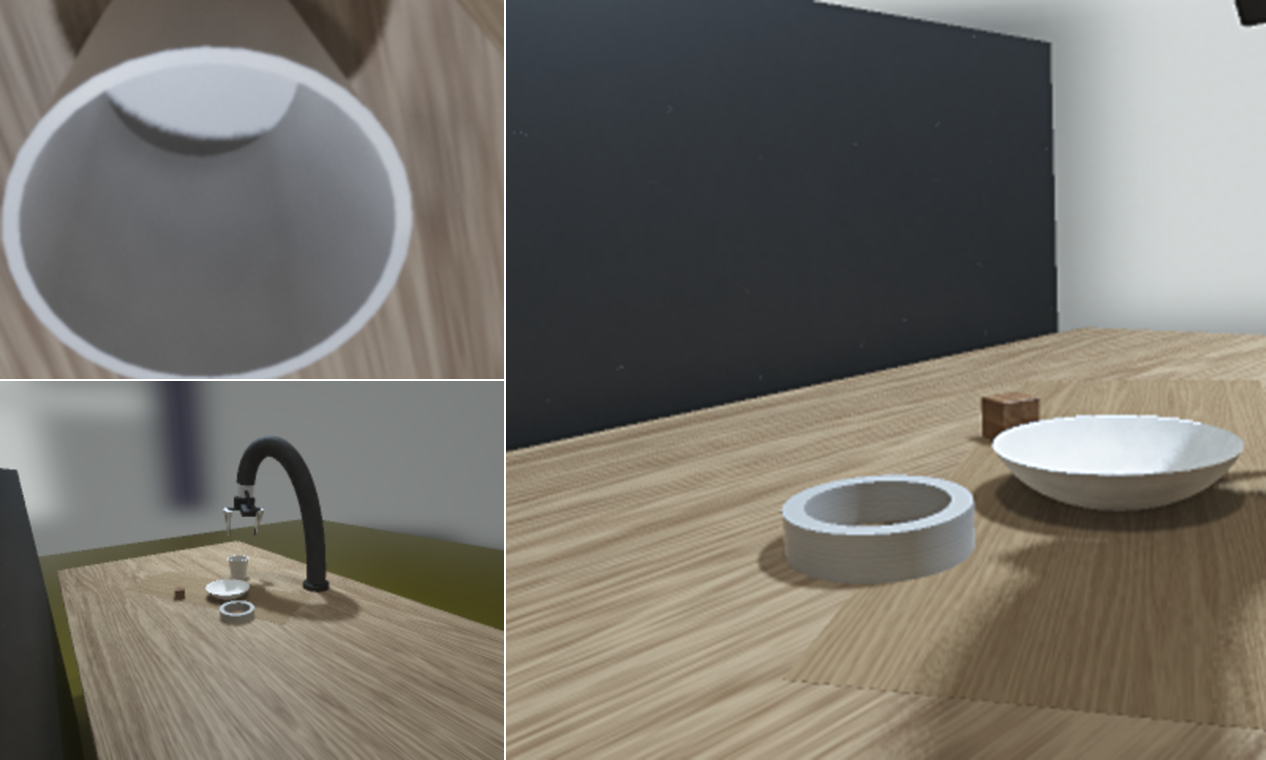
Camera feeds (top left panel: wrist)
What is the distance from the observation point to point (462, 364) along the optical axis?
1.104 feet

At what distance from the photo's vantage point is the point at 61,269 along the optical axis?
0.757 ft

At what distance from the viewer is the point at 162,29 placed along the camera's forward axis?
208mm

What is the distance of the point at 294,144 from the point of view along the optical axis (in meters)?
0.273
